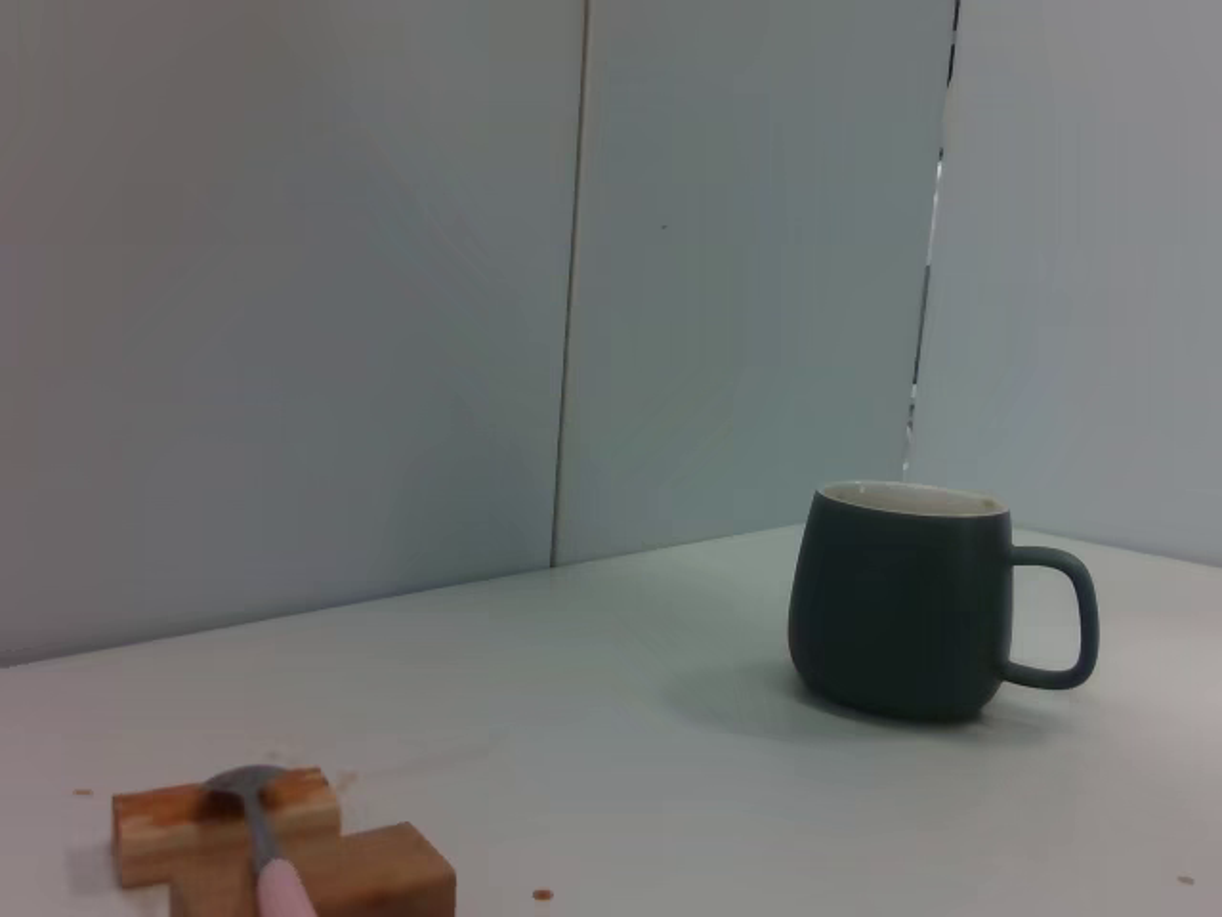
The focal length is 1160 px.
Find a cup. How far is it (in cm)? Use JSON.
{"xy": [902, 600], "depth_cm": 46.9}
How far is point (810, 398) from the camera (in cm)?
84.6
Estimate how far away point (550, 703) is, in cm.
47.4
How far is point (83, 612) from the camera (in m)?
0.497
